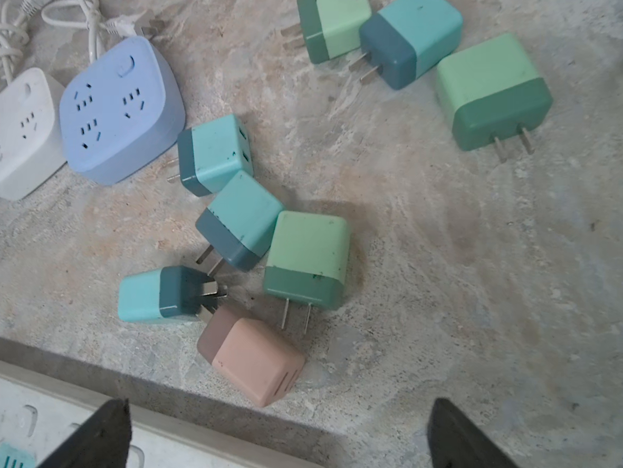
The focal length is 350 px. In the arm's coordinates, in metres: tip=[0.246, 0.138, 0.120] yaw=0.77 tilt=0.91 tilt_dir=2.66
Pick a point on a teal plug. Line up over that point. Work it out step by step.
Teal plug: at (166, 292)
Where the gripper would land: (344, 394)
Offset right in the picture ≈ -0.087 m
Offset up in the picture ≈ 0.050 m
Picture right, in the arm's axes = (cos(yaw), sin(yaw)) = (cos(0.77), sin(0.77)) = (0.718, 0.696)
Picture up, in the arm's axes = (-sin(yaw), cos(yaw)) = (-0.696, 0.718)
Move = offset right × picture right + offset up × picture up = -0.087 × (0.718, 0.696) + 0.050 × (-0.696, 0.718) = (-0.097, -0.025) m
Target = tip + move = (0.246, 0.138) + (-0.097, -0.025) = (0.149, 0.113) m
Length of the move = √((-0.097)² + (-0.025)²) = 0.100 m
Lined up to begin with (within 0.02 m)? 0.100 ≥ 0.02, so no
